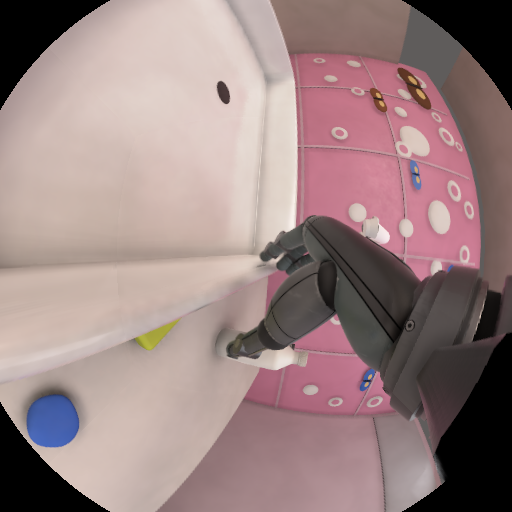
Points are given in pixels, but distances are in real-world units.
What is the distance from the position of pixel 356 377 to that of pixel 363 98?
1.845m

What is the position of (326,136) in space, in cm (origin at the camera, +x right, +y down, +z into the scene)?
(41.8, -70.9, 83.0)

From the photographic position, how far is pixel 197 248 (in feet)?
0.834

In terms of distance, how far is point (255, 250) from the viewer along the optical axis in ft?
1.561

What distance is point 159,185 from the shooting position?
0.555 feet

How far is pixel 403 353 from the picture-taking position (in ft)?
0.120

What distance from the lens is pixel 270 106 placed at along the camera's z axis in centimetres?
45.6

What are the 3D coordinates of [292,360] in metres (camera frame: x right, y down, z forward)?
(0.075, 0.215, 0.317)

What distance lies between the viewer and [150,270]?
0.109 meters

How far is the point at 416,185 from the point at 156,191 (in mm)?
1177

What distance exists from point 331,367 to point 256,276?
1.042 meters

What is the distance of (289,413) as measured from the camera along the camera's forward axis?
0.892m

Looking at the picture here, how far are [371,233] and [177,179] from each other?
277 millimetres

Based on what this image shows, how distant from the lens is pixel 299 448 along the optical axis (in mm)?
574

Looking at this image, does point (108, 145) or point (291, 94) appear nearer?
point (108, 145)

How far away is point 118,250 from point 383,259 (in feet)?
0.643

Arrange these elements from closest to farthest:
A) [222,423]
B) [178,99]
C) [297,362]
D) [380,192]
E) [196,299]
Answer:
[196,299] < [178,99] < [297,362] < [222,423] < [380,192]

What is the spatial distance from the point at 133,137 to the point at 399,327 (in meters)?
0.236

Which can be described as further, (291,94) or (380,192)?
(380,192)

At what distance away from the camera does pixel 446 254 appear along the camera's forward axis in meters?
0.610

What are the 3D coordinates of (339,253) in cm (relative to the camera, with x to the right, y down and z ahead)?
(4.2, -0.1, 8.3)

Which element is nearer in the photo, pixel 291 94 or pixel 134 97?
pixel 134 97

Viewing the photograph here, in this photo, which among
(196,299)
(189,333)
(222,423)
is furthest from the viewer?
(222,423)
